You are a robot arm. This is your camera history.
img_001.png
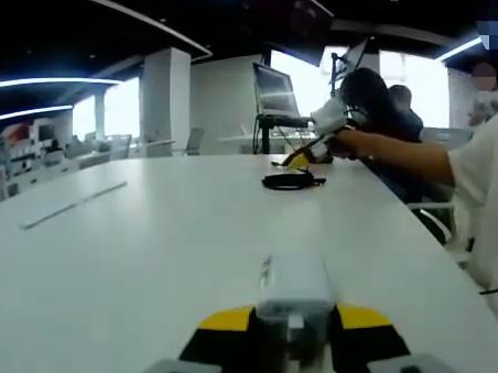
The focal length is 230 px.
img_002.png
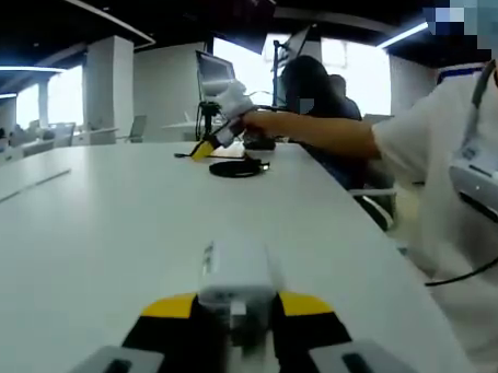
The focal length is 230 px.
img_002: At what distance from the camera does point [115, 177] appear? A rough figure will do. 0.4 meters
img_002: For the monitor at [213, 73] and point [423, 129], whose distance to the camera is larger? the monitor at [213, 73]
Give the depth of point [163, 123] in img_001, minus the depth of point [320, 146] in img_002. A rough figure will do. 3.6 meters
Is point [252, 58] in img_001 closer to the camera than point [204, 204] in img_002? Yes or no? no
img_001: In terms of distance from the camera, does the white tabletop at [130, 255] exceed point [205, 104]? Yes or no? no
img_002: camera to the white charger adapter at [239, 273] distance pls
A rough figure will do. 0.1 meters
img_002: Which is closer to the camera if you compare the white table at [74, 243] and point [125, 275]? point [125, 275]
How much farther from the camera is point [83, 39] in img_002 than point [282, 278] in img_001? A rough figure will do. 3.0 meters
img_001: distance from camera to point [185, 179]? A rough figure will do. 0.5 meters
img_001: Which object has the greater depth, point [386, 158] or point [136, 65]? point [136, 65]
